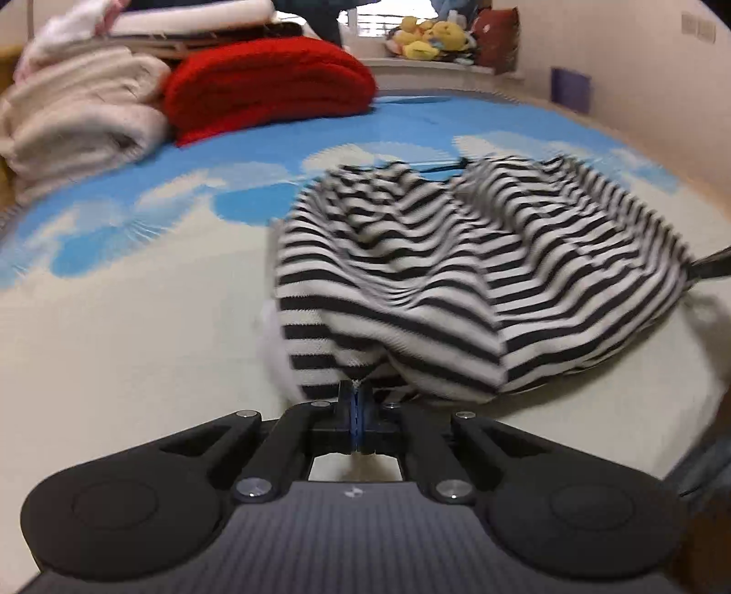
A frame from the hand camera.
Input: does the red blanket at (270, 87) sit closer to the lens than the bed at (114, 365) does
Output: No
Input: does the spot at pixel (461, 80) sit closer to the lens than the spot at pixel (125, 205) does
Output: No
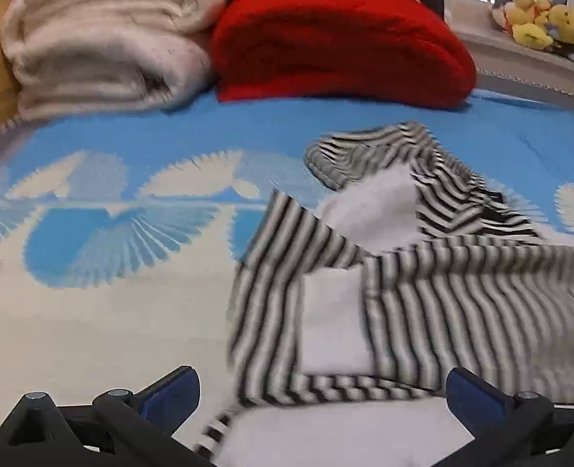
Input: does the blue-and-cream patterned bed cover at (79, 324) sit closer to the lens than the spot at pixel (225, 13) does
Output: Yes
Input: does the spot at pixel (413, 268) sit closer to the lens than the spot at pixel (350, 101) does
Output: Yes
